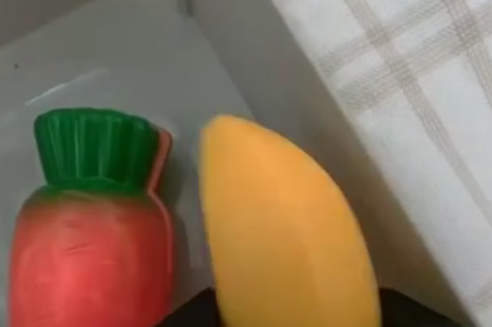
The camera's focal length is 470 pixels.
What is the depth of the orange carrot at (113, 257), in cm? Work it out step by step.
Actual span ≈ 3.6 cm
Opposite edges: (12, 253), (174, 260)
Apparent span = √((174 − 12)² + (260 − 253)²) = 162 px
Distance from the camera = focal length × actual span / apparent span = 470 × 3.6 / 162 = 10.4 cm
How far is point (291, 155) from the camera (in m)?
0.083
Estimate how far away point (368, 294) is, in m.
0.079
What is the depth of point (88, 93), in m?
0.140
